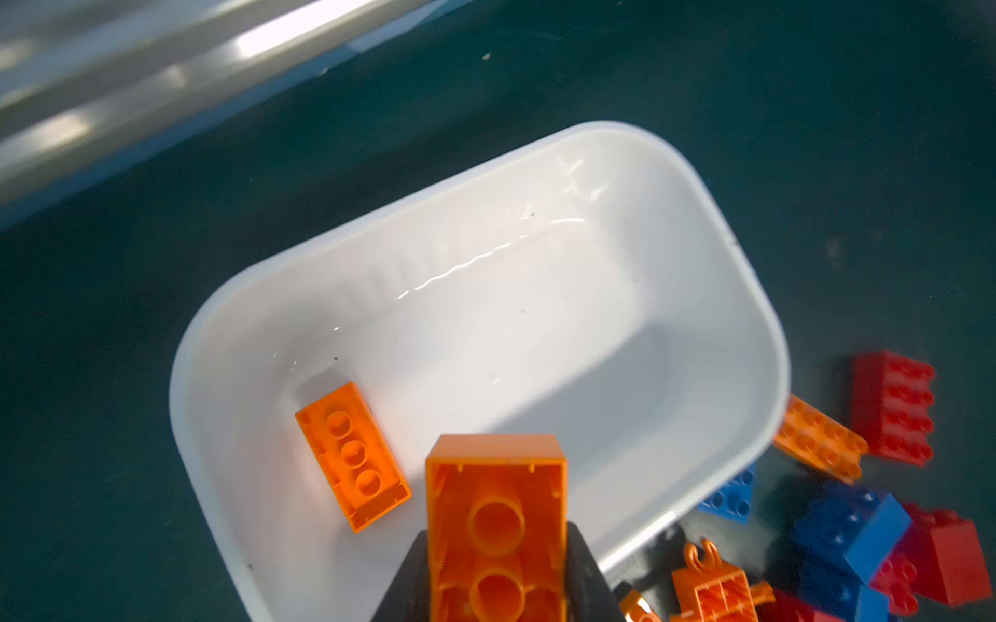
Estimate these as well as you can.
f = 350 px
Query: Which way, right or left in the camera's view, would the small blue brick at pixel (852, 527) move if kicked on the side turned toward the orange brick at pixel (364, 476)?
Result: right
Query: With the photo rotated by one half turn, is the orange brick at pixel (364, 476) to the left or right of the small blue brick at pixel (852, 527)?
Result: right
